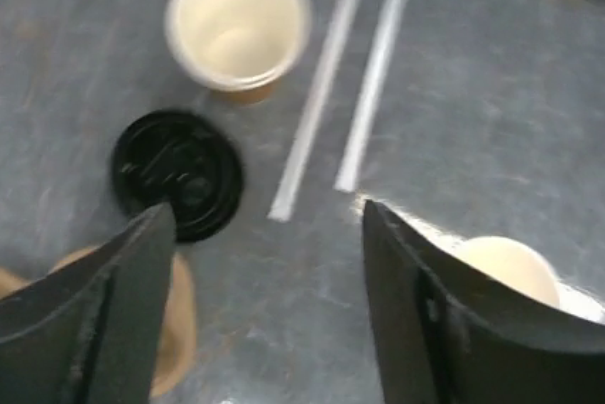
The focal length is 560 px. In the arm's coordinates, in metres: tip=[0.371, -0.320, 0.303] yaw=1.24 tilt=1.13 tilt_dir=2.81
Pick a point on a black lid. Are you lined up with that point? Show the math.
Black lid: pixel (173, 158)
Going straight down, the gripper lands at: (273, 261)
Offset right in the image ≈ -0.073 m
Offset up in the image ≈ 0.074 m
Image right, in the arm's axes = (cos(yaw), sin(yaw)) = (cos(1.24), sin(1.24)) = (0.325, 0.946)
Image up, in the arm's axes = (-sin(yaw), cos(yaw)) = (-0.946, 0.325)
Move = offset right × image right + offset up × image up = -0.073 × (0.325, 0.946) + 0.074 × (-0.946, 0.325) = (-0.094, -0.045) m
Goal = tip + move = (0.371, -0.320) + (-0.094, -0.045) = (0.277, -0.365) m
Length of the move = √((-0.094)² + (-0.045)²) = 0.104 m
Lined up (within 0.02 m)? 0.104 ≥ 0.02, so no
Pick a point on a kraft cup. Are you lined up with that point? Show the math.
Kraft cup: pixel (240, 12)
Going straight down, the gripper lands at: (273, 261)
Offset right in the image ≈ -0.022 m
Offset up in the image ≈ 0.178 m
Image right, in the arm's axes = (cos(yaw), sin(yaw)) = (cos(1.24), sin(1.24)) = (0.325, 0.946)
Image up, in the arm's axes = (-sin(yaw), cos(yaw)) = (-0.946, 0.325)
Move = offset right × image right + offset up × image up = -0.022 × (0.325, 0.946) + 0.178 × (-0.946, 0.325) = (-0.176, 0.037) m
Goal = tip + move = (0.371, -0.320) + (-0.176, 0.037) = (0.195, -0.283) m
Length of the move = √((-0.176)² + 0.037²) = 0.180 m
Lined up (within 0.02 m)? 0.180 ≥ 0.02, so no
